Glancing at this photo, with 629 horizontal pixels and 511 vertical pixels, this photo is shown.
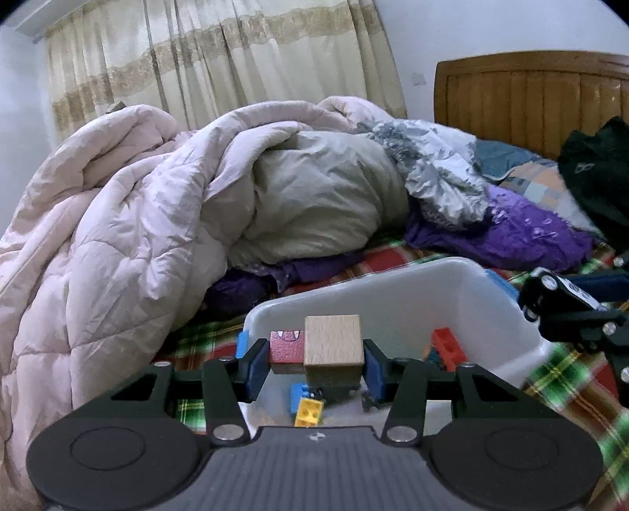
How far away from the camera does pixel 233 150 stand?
462mm

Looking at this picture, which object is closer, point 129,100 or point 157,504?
point 157,504

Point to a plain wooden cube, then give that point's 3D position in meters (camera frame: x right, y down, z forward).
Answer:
(333,346), at (0.008, 0.030, 0.129)

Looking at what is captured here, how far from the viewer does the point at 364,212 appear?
580mm

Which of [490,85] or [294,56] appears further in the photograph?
[294,56]

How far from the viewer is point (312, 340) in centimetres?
13.2

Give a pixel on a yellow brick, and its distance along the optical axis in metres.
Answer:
[309, 411], 0.306 metres

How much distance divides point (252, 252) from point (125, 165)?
0.368m

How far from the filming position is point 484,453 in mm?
47

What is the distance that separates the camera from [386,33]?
1.526 m

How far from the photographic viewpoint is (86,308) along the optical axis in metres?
0.317

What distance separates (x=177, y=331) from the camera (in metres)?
0.548

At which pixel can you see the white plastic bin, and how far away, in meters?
(393, 291), 0.330 meters

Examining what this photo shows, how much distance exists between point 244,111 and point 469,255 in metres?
0.536

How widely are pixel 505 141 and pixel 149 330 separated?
144.4cm

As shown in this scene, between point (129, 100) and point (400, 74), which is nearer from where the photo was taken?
point (129, 100)

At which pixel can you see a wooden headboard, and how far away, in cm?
(531, 94), 76.0 cm

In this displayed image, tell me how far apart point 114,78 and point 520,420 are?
2.296 m

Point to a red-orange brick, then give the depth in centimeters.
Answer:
[448,348], 33.4 centimeters

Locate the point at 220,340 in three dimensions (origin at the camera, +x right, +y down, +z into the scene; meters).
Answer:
(-0.170, 0.112, 0.501)

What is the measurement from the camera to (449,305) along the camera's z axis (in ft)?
1.117

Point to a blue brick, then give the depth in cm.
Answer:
(298, 395), 33.9 cm

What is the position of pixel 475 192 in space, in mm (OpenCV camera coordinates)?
(328, -177, 515)
